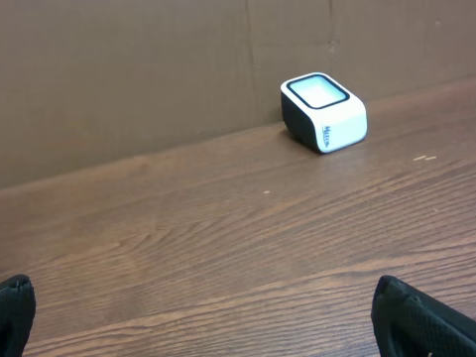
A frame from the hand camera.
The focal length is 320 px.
the white barcode scanner sideways distance from gripper ... Right: 18.2 cm
the white barcode scanner ahead of fingertips along the gripper's pointing direction ... 39.7 cm
